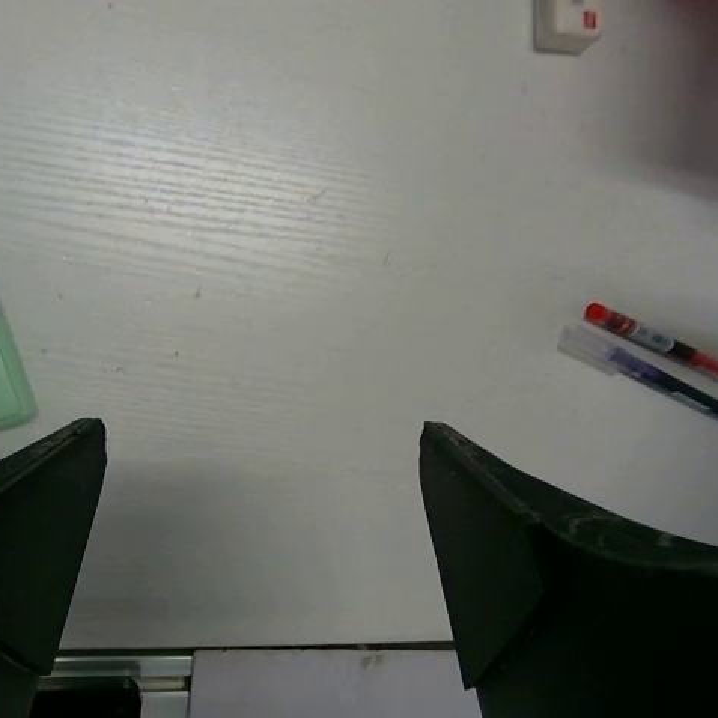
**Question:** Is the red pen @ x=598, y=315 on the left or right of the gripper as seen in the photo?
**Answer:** Right.

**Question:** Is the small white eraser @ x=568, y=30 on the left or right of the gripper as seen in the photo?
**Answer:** Right.

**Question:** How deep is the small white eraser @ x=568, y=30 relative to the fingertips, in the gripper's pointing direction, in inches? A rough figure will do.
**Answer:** ~10 in.

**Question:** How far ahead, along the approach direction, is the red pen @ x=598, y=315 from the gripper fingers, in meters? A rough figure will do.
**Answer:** ~0.15 m.

